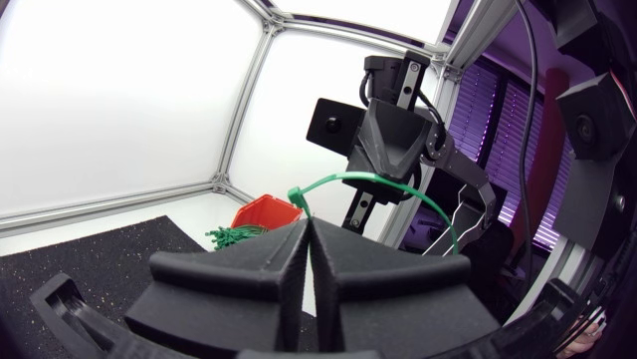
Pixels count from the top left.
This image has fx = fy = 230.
How far away does pixel (x=136, y=76) sit from the point where this was shot? A rough figure will do. Answer in a sentence. Answer: Pixel (x=136, y=76) lies at roughly 44 cm from the camera.
How far away does pixel (x=412, y=108) sit from the point where this was shot? A rough figure will do. Answer in a sentence. Answer: Pixel (x=412, y=108) lies at roughly 16 cm from the camera.
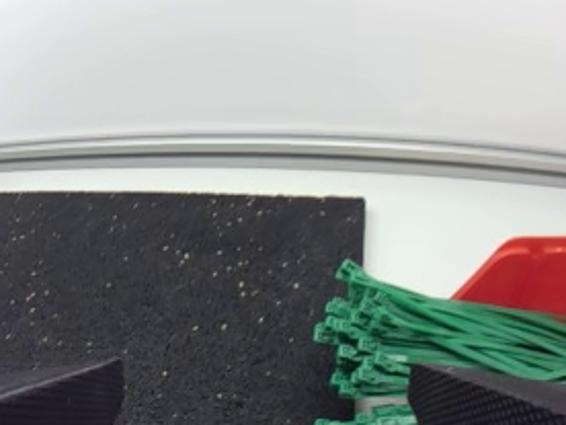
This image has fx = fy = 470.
How far away does pixel (x=288, y=214) sit from the point where this was shot? A rough figure will do. Answer in a sentence. Answer: Pixel (x=288, y=214) lies at roughly 50 cm from the camera.
How far away does pixel (x=185, y=40) sit from the point where this was shot? A rough figure will do. Answer in a sentence. Answer: Pixel (x=185, y=40) lies at roughly 57 cm from the camera.
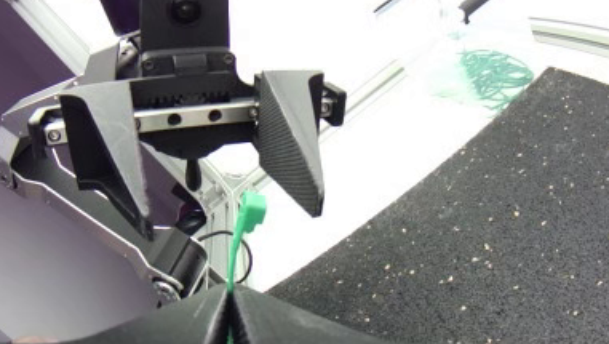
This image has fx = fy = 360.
How far away does pixel (x=222, y=106) sit from the point where this was shot? A rough figure will do. Answer in a sentence. Answer: Pixel (x=222, y=106) lies at roughly 17 cm from the camera.
How far away does pixel (x=8, y=271) sit from the point where this was shot? A rough figure will do. Answer in a sentence. Answer: Pixel (x=8, y=271) lies at roughly 112 cm from the camera.
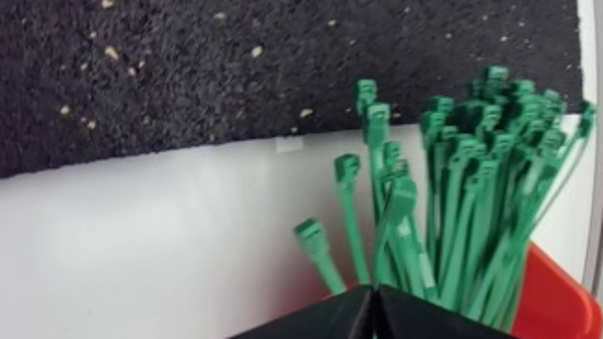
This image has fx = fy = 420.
How far away does the red box at pixel (x=561, y=312) sit from the point where this was shot? A rough figure will do. Answer in a sentence. Answer: The red box at pixel (x=561, y=312) lies at roughly 19 cm from the camera.
How far away does pixel (x=457, y=247) sit from the point where this was shot? A rough figure will do. Answer in a sentence. Answer: Pixel (x=457, y=247) lies at roughly 16 cm from the camera.
